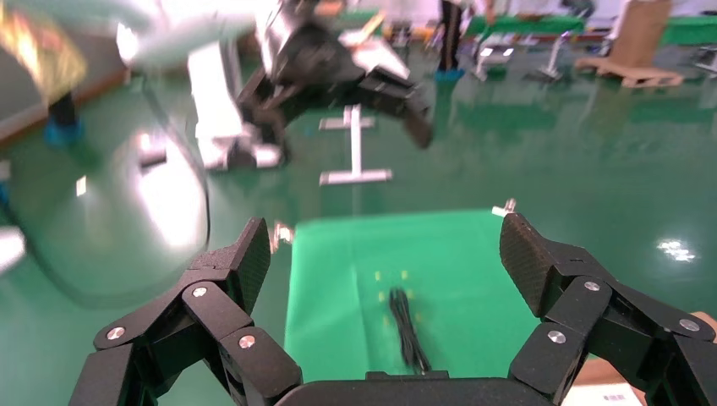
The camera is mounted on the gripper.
What is the depth value of point x=626, y=302, in cm?
Depth: 9.6 cm.
